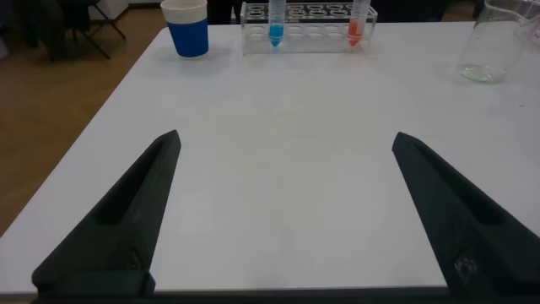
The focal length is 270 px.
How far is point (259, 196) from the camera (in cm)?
28.0
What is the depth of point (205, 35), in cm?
48.4
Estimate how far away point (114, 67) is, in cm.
204.0
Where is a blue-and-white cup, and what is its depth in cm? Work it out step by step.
Pixel: (184, 12)
Endpoints: (170, 29), (207, 28)
Size in the image = sqrt((207 - 170)^2 + (29 - 28)^2) = 37 px
Physical size ≈ 6.2 cm
Depth = focal length * physical size / size in the image = 270 * 6.2 / 37 = 45.2 cm
